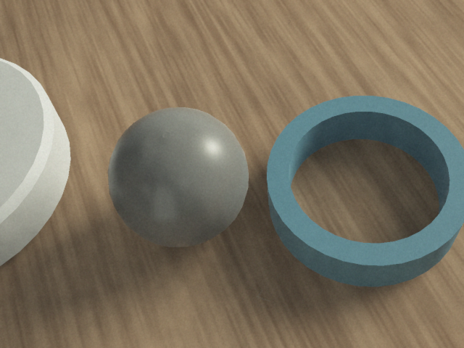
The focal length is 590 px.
farthest of the point at <249, 148> and the ball at <177, 177>:
the point at <249, 148>
the point at <281, 46> range from camera:
36.8cm
the point at <365, 271> depth estimate:
26.3cm
